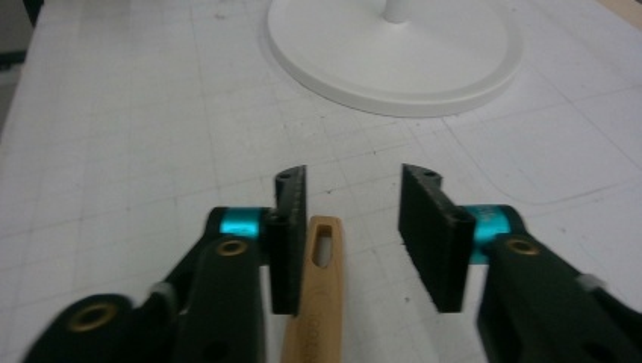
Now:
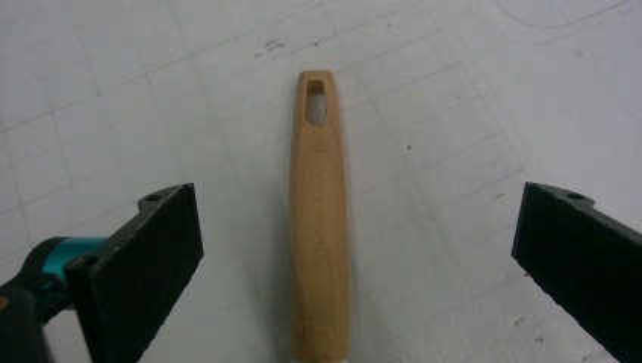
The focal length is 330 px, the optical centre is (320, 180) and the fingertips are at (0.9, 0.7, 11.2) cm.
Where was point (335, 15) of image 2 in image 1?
[348, 170]
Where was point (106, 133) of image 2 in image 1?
[122, 246]
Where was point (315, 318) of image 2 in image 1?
out of view
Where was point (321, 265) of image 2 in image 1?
out of view
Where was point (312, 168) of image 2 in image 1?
[312, 310]
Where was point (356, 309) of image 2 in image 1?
out of view
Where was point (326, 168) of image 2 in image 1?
[325, 312]
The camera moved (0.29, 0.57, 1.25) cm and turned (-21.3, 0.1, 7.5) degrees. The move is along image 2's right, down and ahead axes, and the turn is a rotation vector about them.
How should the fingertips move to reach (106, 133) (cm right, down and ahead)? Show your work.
In image 1: (122, 246)
Lens distortion: small
With the camera's turn undone = (122, 246) rotated by (21.3, -0.1, -7.5) degrees = (127, 147)
Parallax in x = 127 - 106 = 21 px
Pixels from centre = 127 - 320 = -193 px
Depth = (focal length · move right - pixels from centre · move ahead) / parallax = (330 · 0.29 - (-193) · 1.25) / 21 = (95.7 - (-241.25)) / 21 = 336.95 / 21 = 16.0 cm
Right of the camera = (x - centre x) · depth / focal length = (106 - 320) · 16.0 / 330 = -10.4 cm
Down from the camera = (y - centre y) · depth / focal length = (133 - 180) · 16.0 / 330 = -2.3 cm
Offset = (right, down, depth) - fingertips = (-10.4, -2.3, 16.0) - (0.9, 0.7, 11.2) = (-11.3, -3.0, 4.8) cm
Between the fingers? no
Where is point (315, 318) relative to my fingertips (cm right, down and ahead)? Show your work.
In image 1: out of view, so can't triangulate
Depth ≈ 11.9 cm
Right of the camera = (x - centre x) · depth / focal length = (315 - 320) · 11.9 / 330 = -0.2 cm
Down from the camera = (y - centre y) · depth / focal length = (318 - 180) · 11.9 / 330 = 5.0 cm
Offset = (right, down, depth) - fingertips = (-0.2, 5.0, 11.9) - (0.9, 0.7, 11.2) = (-1.1, 4.3, 0.7) cm
Between the fingers? no
